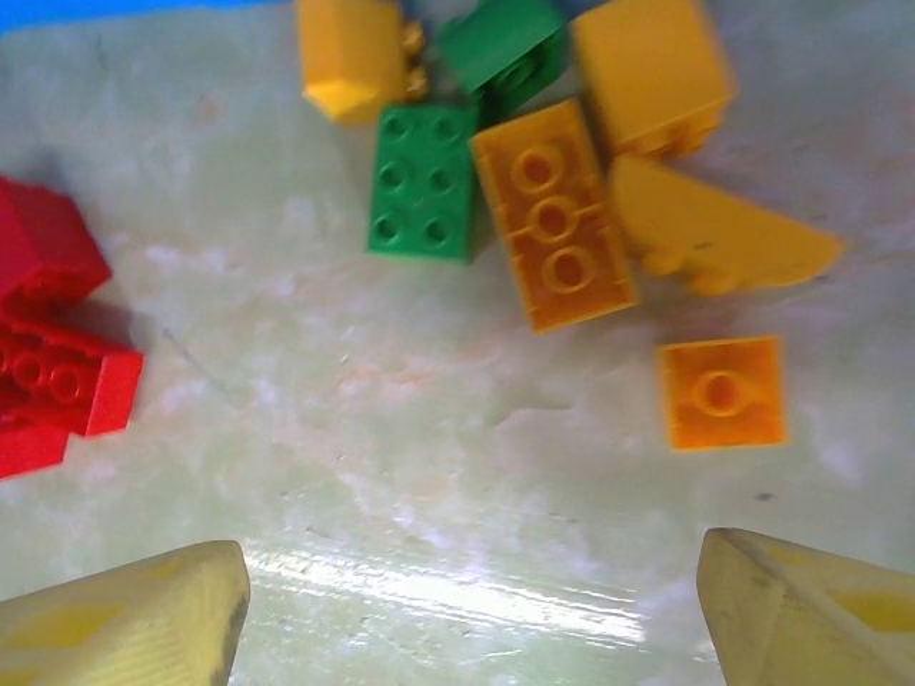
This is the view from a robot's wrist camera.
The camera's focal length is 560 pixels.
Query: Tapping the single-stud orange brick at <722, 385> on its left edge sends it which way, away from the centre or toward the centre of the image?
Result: away from the centre
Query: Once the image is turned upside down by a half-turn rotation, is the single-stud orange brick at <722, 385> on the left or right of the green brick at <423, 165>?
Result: left
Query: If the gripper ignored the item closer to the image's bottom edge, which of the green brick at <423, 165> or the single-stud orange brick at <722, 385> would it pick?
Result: the green brick
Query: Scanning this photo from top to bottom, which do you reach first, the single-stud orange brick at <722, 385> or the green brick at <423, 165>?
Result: the green brick
